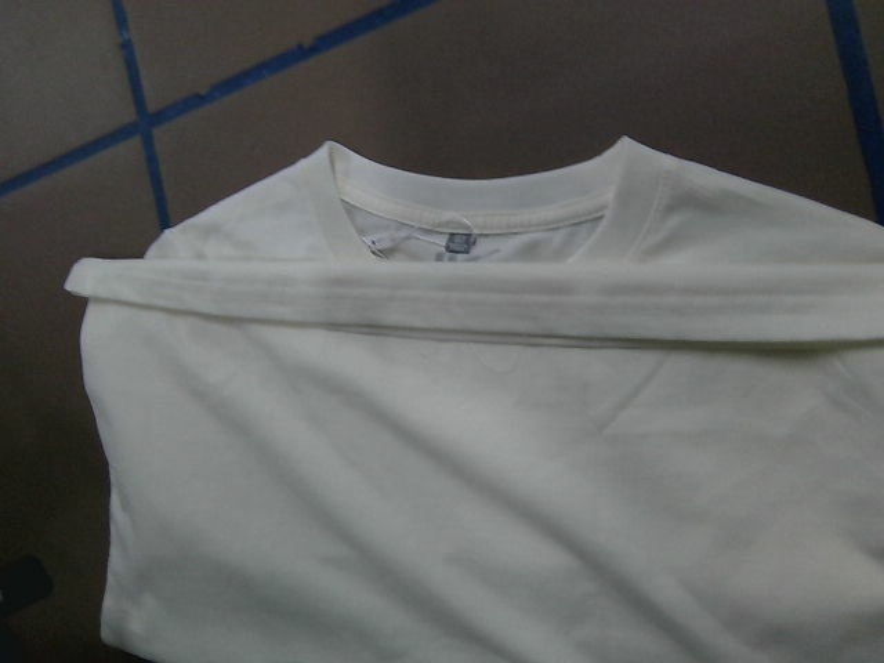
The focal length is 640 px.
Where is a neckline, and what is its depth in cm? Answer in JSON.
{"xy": [622, 183], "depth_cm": 31.4}
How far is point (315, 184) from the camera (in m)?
0.374
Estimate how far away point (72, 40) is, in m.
0.441
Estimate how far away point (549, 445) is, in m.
0.333
